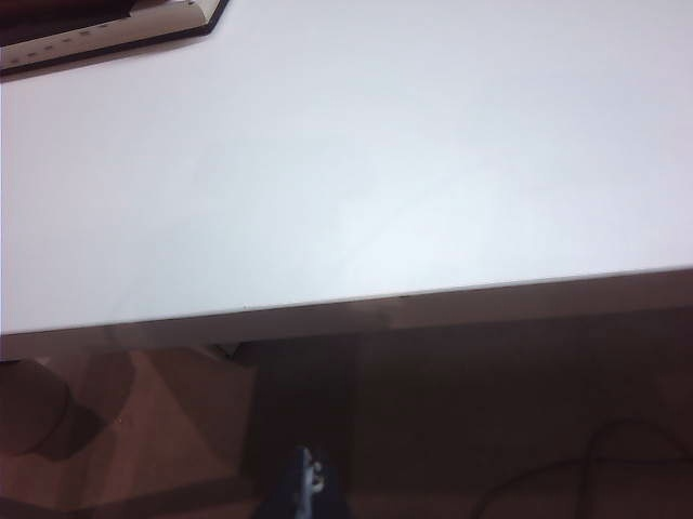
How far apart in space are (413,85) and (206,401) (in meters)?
0.92

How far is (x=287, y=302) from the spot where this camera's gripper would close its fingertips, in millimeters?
90

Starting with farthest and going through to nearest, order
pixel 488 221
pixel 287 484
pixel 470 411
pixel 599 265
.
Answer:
pixel 470 411 > pixel 488 221 > pixel 599 265 > pixel 287 484

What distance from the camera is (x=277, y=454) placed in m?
0.91

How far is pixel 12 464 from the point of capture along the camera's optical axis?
1061mm

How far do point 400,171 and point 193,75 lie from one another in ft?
0.56

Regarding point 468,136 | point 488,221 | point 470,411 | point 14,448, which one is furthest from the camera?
point 14,448

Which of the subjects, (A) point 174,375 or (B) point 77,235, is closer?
(B) point 77,235

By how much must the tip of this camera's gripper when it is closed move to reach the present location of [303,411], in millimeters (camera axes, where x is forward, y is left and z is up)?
(850, 85, -257)

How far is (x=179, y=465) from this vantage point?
953mm

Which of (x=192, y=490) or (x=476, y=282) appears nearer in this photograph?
(x=476, y=282)

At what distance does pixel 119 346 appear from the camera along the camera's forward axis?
0.21m

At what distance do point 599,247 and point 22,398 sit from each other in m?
1.17

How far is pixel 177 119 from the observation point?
280 mm

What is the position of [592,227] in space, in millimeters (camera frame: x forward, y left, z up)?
(167, -81, 10)

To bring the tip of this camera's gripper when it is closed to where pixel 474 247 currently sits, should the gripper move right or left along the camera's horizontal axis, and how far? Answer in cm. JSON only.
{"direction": "right", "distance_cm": 5.2}

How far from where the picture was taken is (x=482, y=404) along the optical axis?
2.850 ft

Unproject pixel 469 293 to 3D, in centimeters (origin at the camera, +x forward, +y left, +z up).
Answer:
(16.8, -4.0, -1.2)

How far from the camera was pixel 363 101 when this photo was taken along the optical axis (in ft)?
0.80

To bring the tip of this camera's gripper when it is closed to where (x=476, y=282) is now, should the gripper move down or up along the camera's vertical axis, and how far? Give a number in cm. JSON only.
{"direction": "up", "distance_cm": 2.9}

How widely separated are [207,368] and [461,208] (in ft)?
3.20

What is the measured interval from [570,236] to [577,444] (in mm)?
757

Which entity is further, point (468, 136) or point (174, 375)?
point (174, 375)

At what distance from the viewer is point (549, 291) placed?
0.16 m

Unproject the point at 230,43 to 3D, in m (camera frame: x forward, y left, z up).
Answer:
(0.316, 0.078, 0.137)

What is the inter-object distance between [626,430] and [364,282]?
795mm

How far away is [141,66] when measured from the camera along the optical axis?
0.33 m
